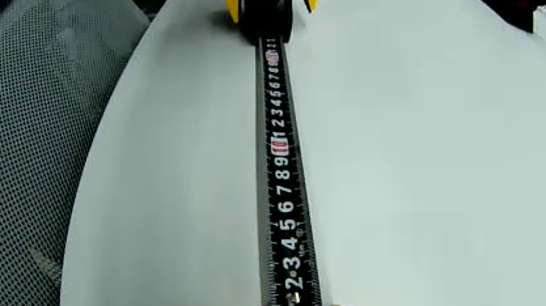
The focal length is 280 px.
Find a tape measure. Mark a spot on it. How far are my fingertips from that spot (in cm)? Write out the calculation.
Where the fingertips would meet: at (306, 296), depth ≈ 12.5 cm
Tape measure: at (293, 296), depth ≈ 12.0 cm
Forward = object depth − fingertip depth = 12.0 − 12.5 = -0.5 cm
Right of the fingertips ≈ -0.6 cm
Down from the fingertips ≈ -0.3 cm
Straight-line distance = √(forward² + right² + down²) = √((-0.5)² + (-0.6)² + (-0.3)²) = 0.8 cm
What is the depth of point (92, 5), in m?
0.218
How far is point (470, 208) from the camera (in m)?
0.149
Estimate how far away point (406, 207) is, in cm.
15.0
